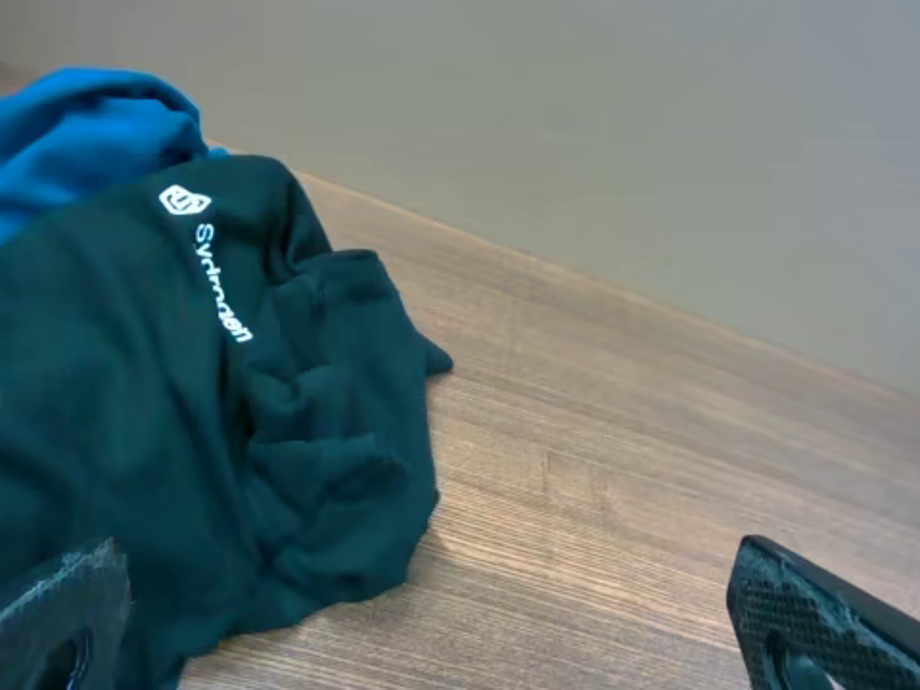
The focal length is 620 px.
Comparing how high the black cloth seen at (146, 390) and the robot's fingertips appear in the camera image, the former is higher.
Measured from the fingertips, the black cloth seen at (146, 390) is 170 mm away.
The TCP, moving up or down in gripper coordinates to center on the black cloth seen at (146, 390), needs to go 43 mm down.
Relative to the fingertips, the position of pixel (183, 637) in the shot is lower.
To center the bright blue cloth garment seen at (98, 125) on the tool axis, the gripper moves 173 mm left and 34 mm up.
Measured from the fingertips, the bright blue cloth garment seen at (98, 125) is 317 mm away.
